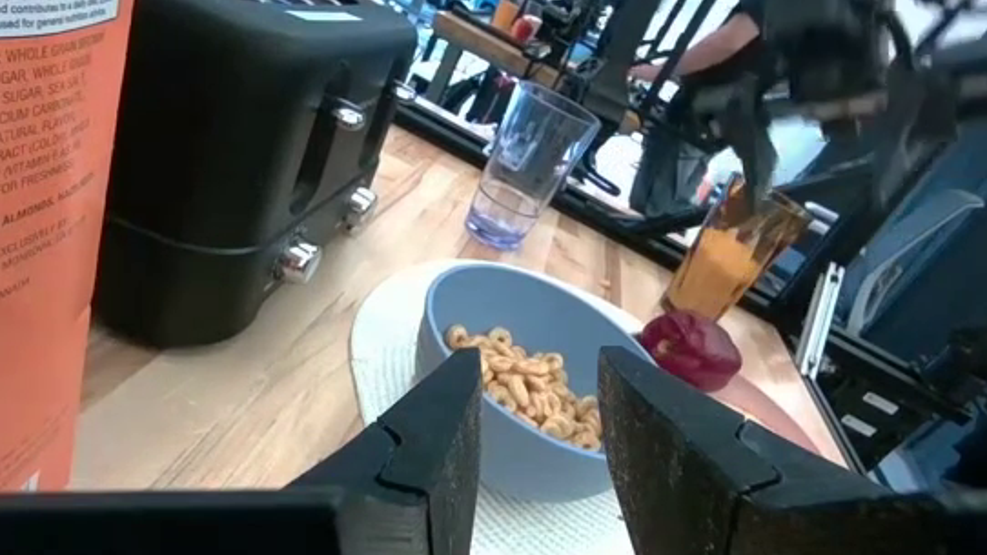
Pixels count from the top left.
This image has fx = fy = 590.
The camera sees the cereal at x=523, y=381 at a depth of 0.328 meters.
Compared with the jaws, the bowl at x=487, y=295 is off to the left.
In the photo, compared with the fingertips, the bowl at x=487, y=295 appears higher.
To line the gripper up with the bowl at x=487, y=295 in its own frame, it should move 0.010 meters left and 0.085 meters down.
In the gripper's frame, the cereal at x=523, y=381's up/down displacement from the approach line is 0.114 meters down.
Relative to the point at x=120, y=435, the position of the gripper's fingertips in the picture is higher.
